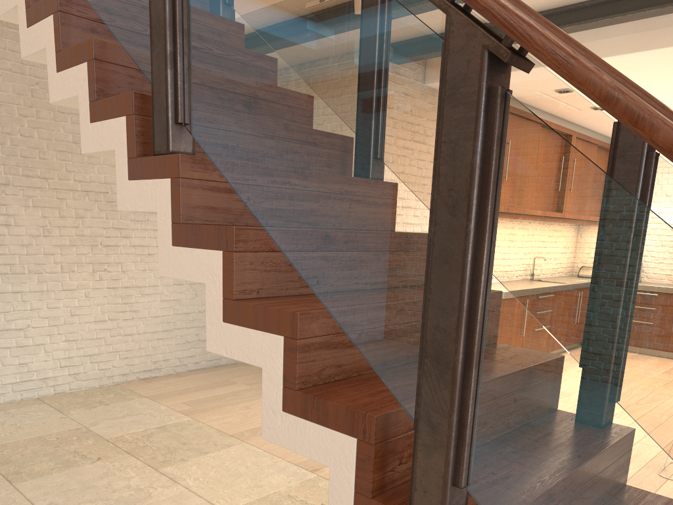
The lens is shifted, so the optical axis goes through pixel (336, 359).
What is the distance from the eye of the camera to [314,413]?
135 cm

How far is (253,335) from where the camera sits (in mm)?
1468

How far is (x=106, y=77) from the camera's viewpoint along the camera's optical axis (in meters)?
1.89

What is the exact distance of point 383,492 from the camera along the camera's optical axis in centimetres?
129

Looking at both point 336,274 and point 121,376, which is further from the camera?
point 121,376

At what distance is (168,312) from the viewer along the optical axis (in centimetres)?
558

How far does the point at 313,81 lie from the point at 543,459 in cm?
94

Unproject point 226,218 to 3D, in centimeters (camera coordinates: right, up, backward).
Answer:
(-33, 43, -174)

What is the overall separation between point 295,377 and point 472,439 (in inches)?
18.2

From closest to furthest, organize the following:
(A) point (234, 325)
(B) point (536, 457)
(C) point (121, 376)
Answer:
1. (B) point (536, 457)
2. (A) point (234, 325)
3. (C) point (121, 376)

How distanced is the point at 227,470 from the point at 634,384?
9.74 ft

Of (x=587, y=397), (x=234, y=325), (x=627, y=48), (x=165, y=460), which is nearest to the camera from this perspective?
(x=587, y=397)

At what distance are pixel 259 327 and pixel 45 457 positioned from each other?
2.84m

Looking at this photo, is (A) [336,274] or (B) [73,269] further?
(B) [73,269]

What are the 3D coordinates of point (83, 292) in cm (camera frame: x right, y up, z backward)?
(-218, 58, -495)

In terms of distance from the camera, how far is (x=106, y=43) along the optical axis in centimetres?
187

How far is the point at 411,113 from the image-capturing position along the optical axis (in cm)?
111

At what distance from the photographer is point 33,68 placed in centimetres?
436

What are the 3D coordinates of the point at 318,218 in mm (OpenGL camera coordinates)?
(-42, 324, -1320)

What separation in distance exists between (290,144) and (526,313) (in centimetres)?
70

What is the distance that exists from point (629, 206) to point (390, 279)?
48 cm

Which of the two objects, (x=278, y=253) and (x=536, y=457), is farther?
(x=278, y=253)

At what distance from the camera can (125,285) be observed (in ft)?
17.1
